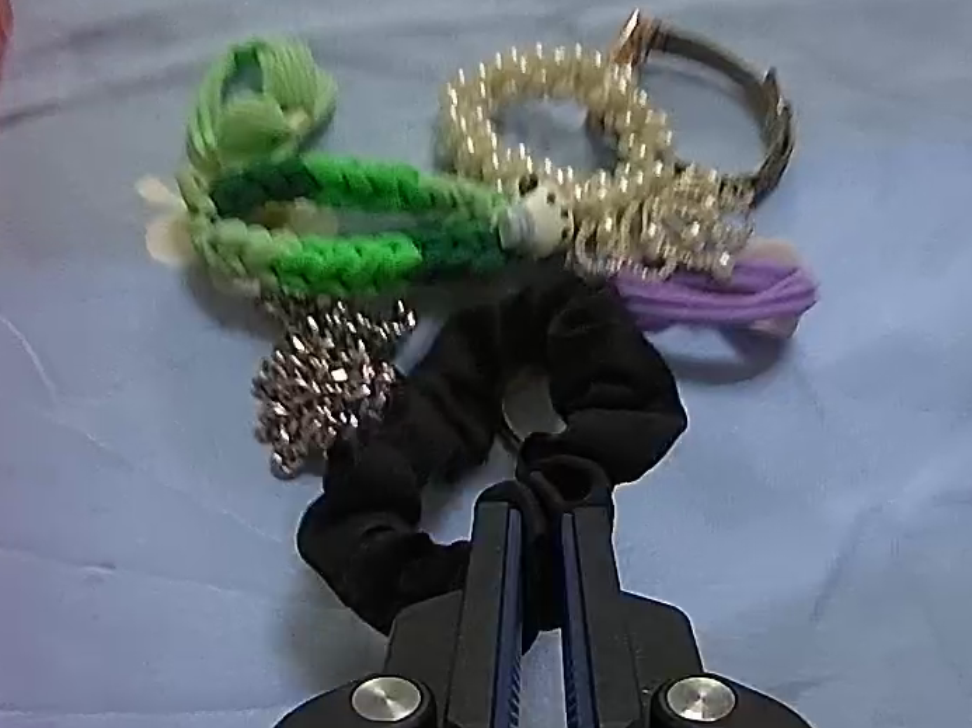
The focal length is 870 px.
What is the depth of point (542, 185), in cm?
20.6
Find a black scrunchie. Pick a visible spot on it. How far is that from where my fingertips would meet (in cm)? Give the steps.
Where the fingertips would meet: at (535, 539), depth ≈ 13.1 cm
Black scrunchie: at (571, 328), depth ≈ 15.6 cm
Ahead = object depth − fingertip depth = 15.6 − 13.1 = 2.5 cm
Right of the fingertips ≈ 0.7 cm
Down from the fingertips ≈ -3.2 cm
Straight-line distance = √(ahead² + right² + down²) = √(2.5² + 0.7² + (-3.2)²) = 4.1 cm
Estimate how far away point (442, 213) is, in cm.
20.2
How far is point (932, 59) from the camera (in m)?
0.294
